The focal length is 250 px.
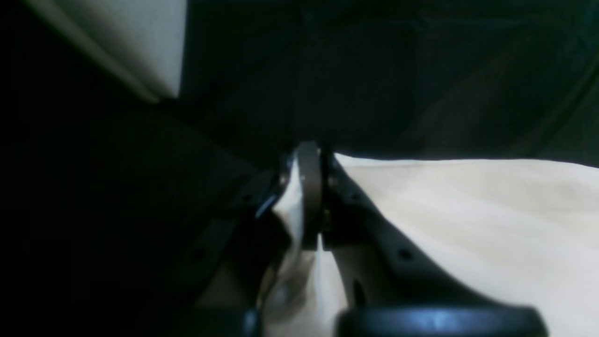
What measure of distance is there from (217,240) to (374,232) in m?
0.04

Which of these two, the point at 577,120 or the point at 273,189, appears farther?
the point at 577,120

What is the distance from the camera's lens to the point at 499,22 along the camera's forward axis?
0.20m

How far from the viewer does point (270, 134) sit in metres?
0.18

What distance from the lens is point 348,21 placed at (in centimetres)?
19.6

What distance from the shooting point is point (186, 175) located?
0.572 feet

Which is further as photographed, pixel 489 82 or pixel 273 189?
pixel 489 82

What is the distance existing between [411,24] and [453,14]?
3.7cm

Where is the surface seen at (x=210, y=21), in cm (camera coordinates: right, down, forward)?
(-7.0, -11.2, 18.9)

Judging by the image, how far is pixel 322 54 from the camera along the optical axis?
19.1cm

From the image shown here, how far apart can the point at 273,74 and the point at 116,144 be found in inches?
4.73

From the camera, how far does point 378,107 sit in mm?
188

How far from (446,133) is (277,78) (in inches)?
5.14

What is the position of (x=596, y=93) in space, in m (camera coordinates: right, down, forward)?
(0.235, -0.063, 0.199)

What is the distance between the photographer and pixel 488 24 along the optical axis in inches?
7.94

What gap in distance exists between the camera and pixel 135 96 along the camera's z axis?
17.5 cm

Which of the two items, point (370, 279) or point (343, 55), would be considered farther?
point (343, 55)
